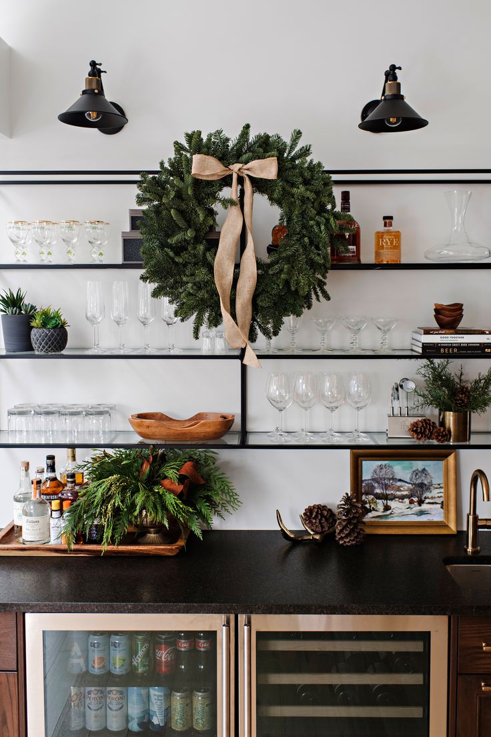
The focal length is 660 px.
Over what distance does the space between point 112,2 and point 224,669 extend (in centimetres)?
237

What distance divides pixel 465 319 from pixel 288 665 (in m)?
1.43

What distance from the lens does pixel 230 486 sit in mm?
2598

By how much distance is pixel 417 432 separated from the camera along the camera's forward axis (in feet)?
7.86

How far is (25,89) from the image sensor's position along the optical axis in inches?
98.7

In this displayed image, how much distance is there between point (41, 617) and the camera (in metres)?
1.94

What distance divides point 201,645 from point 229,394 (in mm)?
960

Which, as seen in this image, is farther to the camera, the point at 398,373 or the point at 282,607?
the point at 398,373

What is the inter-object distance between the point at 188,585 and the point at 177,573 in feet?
0.38

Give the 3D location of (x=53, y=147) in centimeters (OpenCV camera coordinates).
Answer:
(-73, -84, 252)

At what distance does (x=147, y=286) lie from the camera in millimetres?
2434

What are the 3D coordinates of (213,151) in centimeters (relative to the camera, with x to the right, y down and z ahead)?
(-11, -73, 221)

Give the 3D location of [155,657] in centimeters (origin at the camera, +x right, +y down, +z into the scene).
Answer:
(-27, 88, 201)

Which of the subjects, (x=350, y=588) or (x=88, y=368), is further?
(x=88, y=368)

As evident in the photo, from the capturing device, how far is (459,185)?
8.26 ft

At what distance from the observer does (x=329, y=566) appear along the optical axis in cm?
221

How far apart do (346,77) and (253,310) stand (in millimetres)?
989

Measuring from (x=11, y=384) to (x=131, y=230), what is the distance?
31.2 inches

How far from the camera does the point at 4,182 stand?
8.29ft

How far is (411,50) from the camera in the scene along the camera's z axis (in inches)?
97.2

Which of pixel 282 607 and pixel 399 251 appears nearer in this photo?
pixel 282 607
